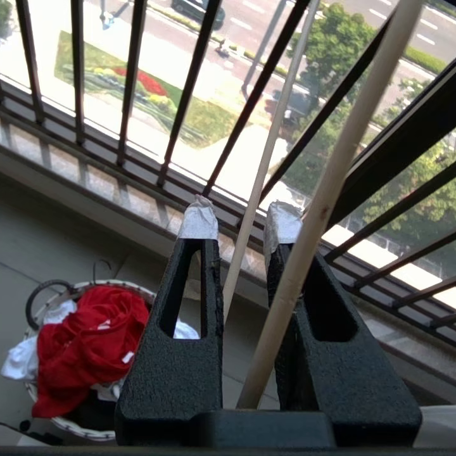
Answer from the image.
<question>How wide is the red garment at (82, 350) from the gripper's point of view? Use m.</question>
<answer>Maybe 0.161 m.</answer>
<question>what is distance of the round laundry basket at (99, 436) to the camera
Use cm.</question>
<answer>It's 85.9 cm away.</answer>
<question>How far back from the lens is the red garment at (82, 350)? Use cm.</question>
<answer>The depth is 83.6 cm.</answer>
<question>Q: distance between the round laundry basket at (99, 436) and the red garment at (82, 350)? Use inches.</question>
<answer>7.5 in or so.</answer>
